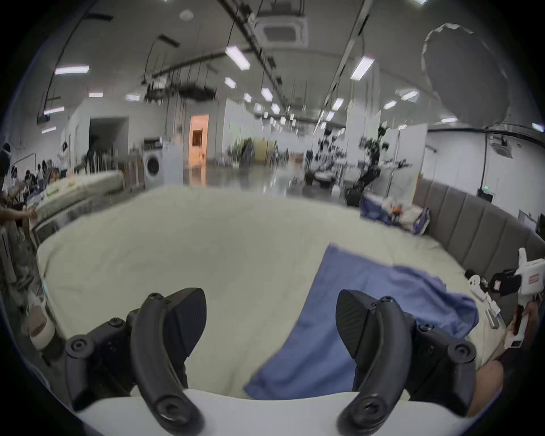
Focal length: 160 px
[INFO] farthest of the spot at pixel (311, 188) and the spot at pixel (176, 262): The spot at pixel (311, 188)
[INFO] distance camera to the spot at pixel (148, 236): 44.7 centimetres
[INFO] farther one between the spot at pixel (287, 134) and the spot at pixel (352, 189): The spot at pixel (287, 134)
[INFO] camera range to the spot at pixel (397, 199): 91.1 centimetres
